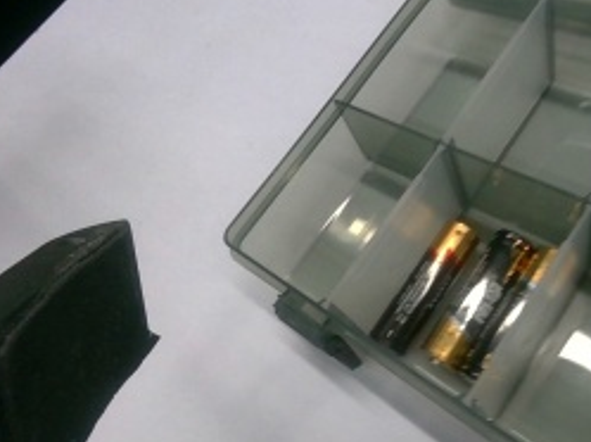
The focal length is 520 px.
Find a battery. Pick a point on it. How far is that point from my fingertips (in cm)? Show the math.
Where the fingertips would meet: at (400, 277), depth ≈ 11.2 cm
Battery: at (509, 253), depth ≈ 17.6 cm
Forward = object depth - fingertip depth = 17.6 - 11.2 = 6.4 cm
Right of the fingertips ≈ 4.2 cm
Down from the fingertips ≈ -0.4 cm
Straight-line distance = √(forward² + right² + down²) = √(6.4² + 4.2² + (-0.4)²) = 7.7 cm
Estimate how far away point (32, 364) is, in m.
0.06
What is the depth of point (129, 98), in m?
0.30
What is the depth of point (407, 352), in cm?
17.7
